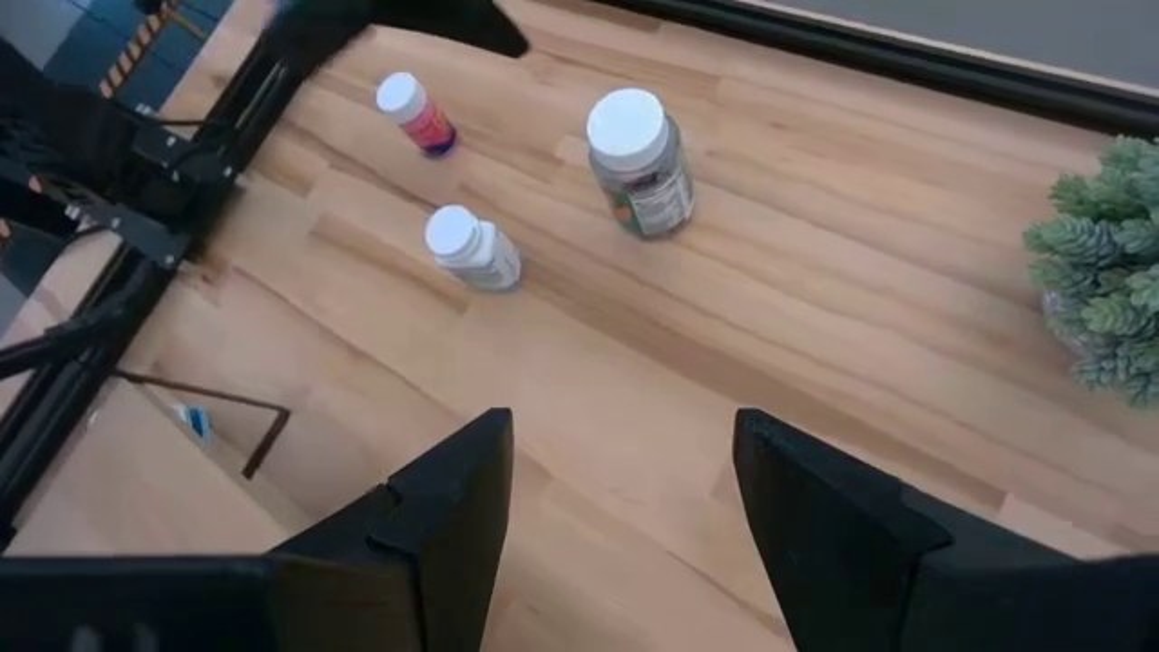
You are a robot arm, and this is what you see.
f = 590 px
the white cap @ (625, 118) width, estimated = 51 mm
